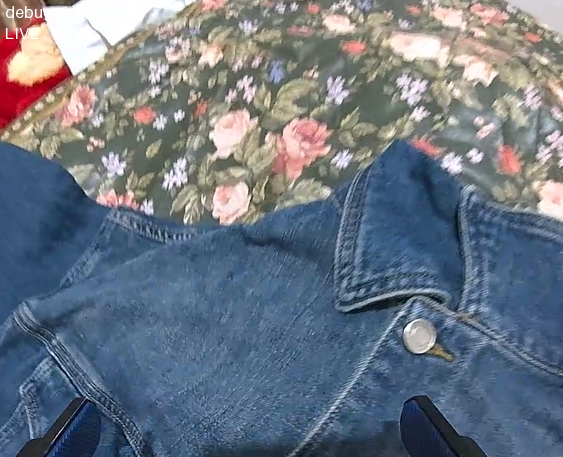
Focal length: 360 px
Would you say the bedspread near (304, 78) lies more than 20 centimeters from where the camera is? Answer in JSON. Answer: {"value": true}
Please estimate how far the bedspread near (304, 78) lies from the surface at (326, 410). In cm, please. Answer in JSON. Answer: {"value_cm": 26.0}
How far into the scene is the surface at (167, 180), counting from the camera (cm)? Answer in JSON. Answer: {"value_cm": 29.6}
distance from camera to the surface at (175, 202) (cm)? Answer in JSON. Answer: {"value_cm": 28.5}
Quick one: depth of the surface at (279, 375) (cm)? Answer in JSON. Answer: {"value_cm": 15.8}
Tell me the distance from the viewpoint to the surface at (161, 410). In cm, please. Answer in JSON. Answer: {"value_cm": 14.9}
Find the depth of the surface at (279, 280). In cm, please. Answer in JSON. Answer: {"value_cm": 19.6}
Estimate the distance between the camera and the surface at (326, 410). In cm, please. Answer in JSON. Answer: {"value_cm": 14.0}
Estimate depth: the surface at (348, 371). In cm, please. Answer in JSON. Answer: {"value_cm": 15.3}
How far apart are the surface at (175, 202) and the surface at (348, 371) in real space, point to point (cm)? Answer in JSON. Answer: {"value_cm": 19.8}
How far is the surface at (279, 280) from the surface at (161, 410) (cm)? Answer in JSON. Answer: {"value_cm": 9.4}
